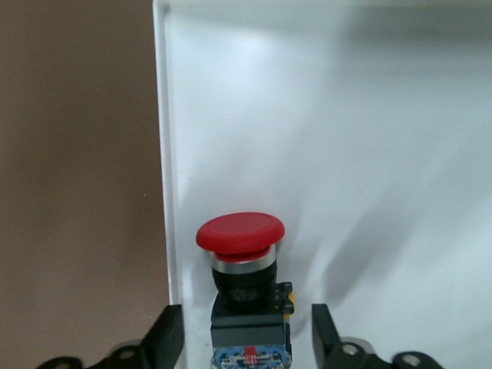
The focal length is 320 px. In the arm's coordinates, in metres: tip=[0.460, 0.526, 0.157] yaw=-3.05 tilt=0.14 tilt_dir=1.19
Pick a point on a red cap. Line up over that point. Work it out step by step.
Red cap: at (238, 236)
Spot straight below the gripper: (248, 305)
Offset right in the picture ≈ -0.004 m
Offset up in the picture ≈ 0.039 m
Picture right, in the arm's axes = (cos(yaw), sin(yaw)) = (cos(-3.05), sin(-3.05)) = (-0.996, -0.091)
Picture up, in the arm's axes = (-sin(yaw), cos(yaw)) = (0.091, -0.996)
Move = offset right × picture right + offset up × picture up = -0.004 × (-0.996, -0.091) + 0.039 × (0.091, -0.996) = (0.008, -0.038) m
New position = tip + move = (0.460, 0.526) + (0.008, -0.038) = (0.468, 0.488) m
Distance to move = √(0.008² + (-0.038)²) = 0.039 m
Lined up already (within 0.02 m)? 0.039 ≥ 0.02, so no
